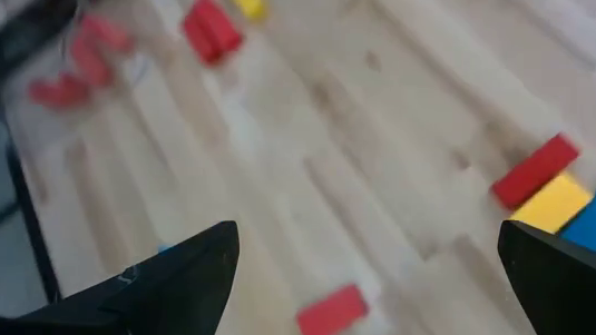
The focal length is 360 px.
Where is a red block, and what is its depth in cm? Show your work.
Pixel: (517, 186)
Edges: (500, 199), (571, 144)
Span in pixels = √((571 - 500)² + (199 - 144)²) = 90 px
Physical span ≈ 7.5 cm
Depth = focal length × physical span / span in pixels = 360 × 7.5 / 90 = 30.0 cm
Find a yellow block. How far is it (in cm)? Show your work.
Pixel: (562, 198)
Edges: (538, 192), (565, 223)
Span in pixels = √((565 - 538)² + (223 - 192)²) = 41 px
Physical span ≈ 3.0 cm
Depth = focal length × physical span / span in pixels = 360 × 3.0 / 41 = 26.3 cm
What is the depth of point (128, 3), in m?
0.515
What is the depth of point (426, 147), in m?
0.350
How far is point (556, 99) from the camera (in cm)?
32.8
